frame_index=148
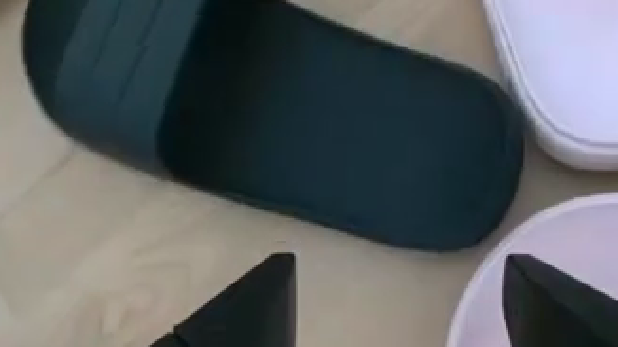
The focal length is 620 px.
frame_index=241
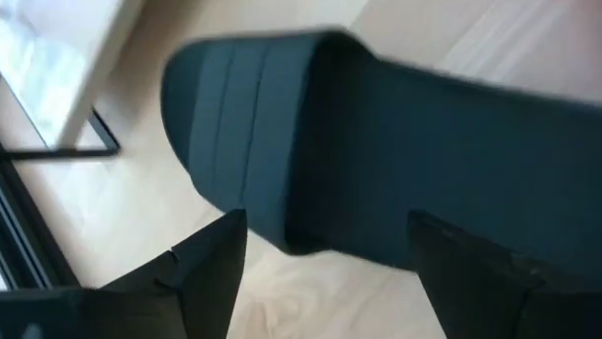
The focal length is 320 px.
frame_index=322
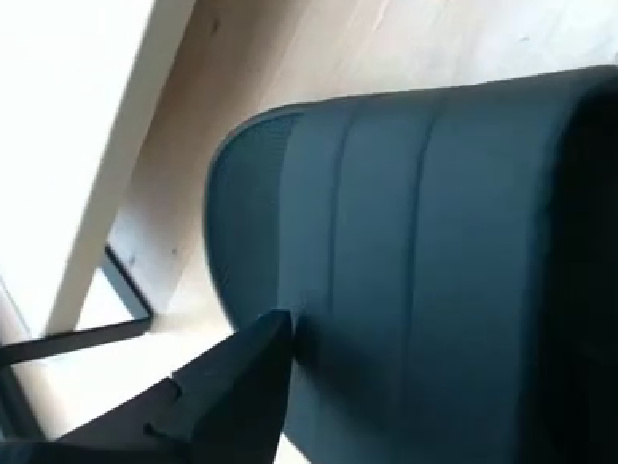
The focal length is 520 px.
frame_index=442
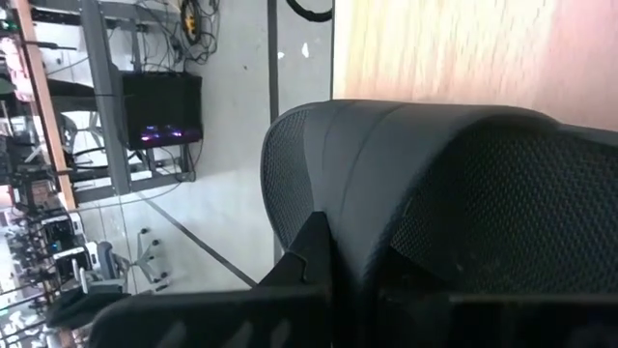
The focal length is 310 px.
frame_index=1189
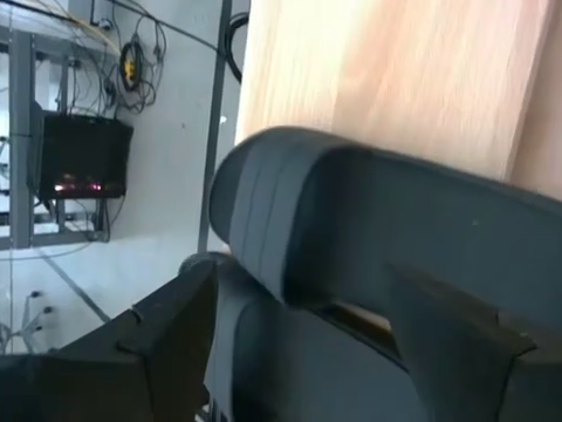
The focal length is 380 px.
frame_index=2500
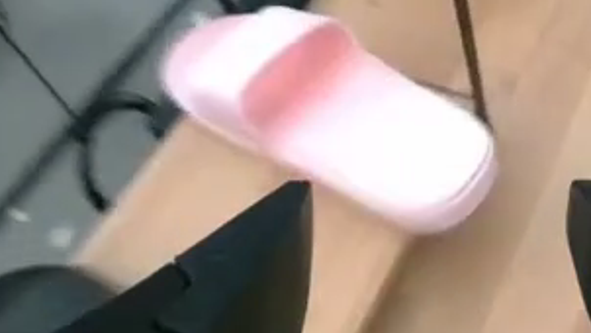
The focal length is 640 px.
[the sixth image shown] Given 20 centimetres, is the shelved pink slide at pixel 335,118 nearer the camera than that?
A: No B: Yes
A
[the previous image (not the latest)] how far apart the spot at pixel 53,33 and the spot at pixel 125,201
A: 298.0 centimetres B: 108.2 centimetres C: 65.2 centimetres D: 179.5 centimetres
B
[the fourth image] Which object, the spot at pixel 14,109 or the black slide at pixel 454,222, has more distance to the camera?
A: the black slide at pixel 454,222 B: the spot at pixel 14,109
B
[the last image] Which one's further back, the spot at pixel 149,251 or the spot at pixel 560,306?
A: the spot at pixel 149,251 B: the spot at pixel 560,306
A
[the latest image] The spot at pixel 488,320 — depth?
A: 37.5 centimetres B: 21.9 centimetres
A
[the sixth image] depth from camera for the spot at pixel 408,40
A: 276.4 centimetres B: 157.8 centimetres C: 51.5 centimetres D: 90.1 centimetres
C
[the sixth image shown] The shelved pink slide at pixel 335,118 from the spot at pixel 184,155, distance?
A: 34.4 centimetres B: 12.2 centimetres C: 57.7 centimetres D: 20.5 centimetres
B
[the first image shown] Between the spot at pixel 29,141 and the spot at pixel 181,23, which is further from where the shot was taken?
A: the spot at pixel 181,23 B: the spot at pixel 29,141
B
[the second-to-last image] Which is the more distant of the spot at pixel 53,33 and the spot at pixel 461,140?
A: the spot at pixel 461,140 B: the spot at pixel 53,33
B
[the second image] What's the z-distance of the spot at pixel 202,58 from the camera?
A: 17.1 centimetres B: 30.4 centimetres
A
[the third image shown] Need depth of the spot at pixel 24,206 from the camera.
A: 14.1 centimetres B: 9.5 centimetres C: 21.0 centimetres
C
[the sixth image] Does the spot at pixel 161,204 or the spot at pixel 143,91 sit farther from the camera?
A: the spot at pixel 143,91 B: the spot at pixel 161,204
A
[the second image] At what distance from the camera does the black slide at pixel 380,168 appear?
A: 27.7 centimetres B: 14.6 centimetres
B
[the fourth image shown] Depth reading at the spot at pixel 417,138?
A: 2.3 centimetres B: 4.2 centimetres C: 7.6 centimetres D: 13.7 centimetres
C
